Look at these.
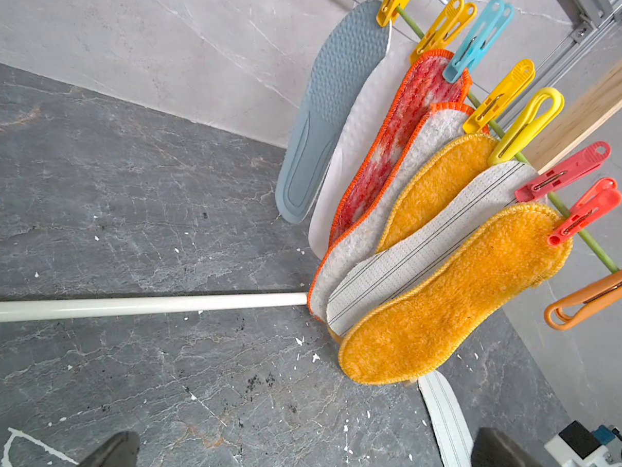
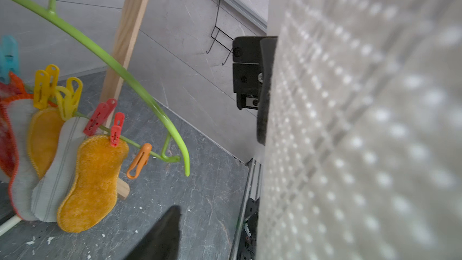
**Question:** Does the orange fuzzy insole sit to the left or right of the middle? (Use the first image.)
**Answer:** Right

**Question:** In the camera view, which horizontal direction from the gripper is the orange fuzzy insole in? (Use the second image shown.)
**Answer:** Left

